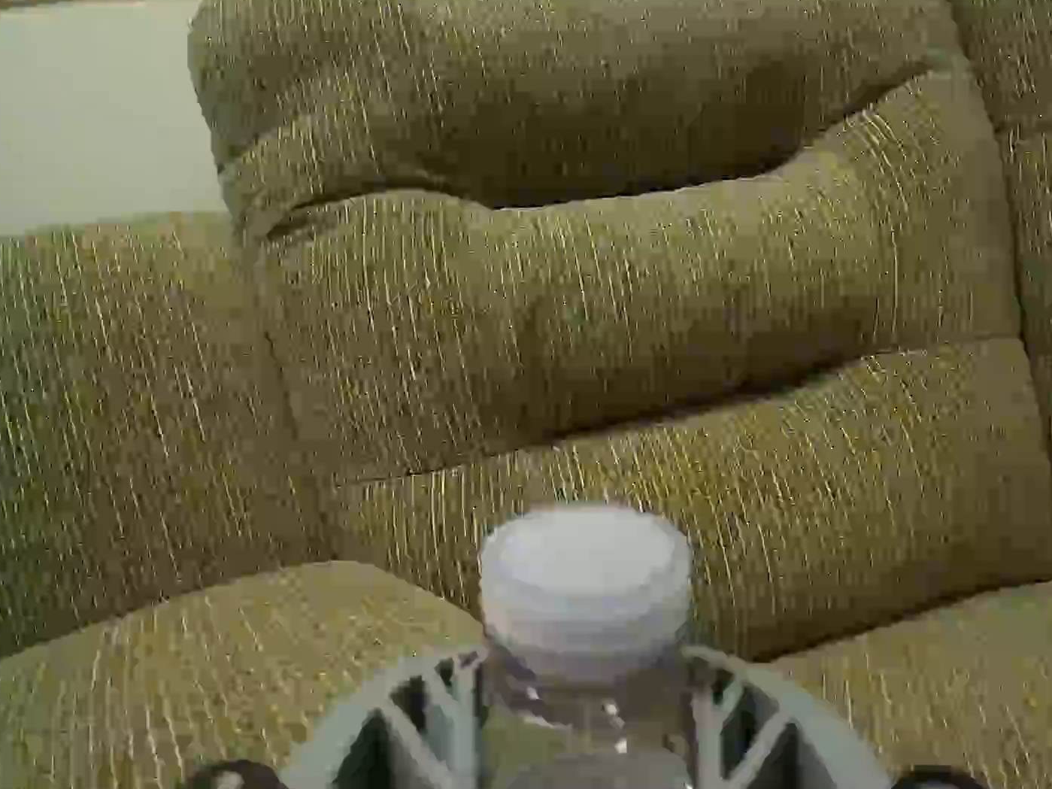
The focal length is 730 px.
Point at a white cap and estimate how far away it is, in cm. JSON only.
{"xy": [586, 585], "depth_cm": 8.9}
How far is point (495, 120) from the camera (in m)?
0.59
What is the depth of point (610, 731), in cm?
9.5
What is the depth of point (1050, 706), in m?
0.40
